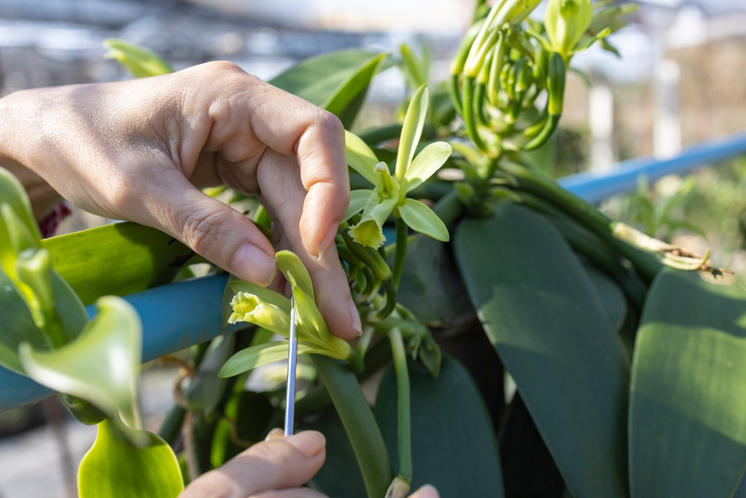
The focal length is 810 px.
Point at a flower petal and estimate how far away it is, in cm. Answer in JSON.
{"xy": [412, 131], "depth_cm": 33.3}
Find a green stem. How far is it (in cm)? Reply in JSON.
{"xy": [402, 405], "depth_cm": 32.6}
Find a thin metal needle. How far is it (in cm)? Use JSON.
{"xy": [291, 375], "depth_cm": 27.8}
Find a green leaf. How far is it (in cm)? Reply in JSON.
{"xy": [116, 260], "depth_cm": 33.7}
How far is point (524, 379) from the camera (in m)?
0.36
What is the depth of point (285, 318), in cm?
30.3
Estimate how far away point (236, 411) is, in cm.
45.9
